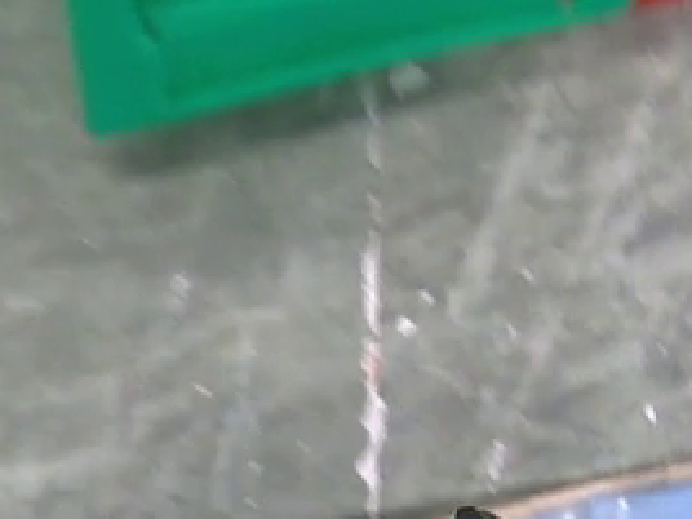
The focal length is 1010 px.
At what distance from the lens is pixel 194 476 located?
0.246 metres

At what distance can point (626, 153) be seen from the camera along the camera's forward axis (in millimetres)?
275

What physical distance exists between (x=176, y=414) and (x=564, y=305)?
107 millimetres

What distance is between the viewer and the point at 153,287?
0.237 metres

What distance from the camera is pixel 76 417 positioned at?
0.768 feet

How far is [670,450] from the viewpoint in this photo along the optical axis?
294 millimetres

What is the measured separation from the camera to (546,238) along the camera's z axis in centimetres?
27.1

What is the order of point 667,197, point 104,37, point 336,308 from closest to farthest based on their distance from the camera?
point 104,37 → point 336,308 → point 667,197

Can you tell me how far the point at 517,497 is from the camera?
27.9 centimetres

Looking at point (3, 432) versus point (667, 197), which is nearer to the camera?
point (3, 432)

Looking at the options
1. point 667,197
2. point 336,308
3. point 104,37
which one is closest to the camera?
point 104,37

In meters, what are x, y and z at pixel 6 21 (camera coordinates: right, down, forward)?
(-0.073, -0.050, 0.219)

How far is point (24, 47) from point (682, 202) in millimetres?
174

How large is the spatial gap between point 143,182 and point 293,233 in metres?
0.038

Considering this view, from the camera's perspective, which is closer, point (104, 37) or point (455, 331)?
point (104, 37)

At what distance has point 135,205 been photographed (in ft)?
0.765

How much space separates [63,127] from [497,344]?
0.123 m

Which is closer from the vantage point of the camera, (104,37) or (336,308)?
(104,37)

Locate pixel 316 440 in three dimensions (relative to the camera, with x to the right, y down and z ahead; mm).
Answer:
(-8, 46, 256)

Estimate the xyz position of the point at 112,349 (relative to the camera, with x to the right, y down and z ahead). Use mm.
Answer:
(-55, 21, 235)

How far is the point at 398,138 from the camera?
25.3 centimetres

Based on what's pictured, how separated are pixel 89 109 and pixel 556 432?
157 mm

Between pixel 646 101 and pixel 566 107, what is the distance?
0.023m
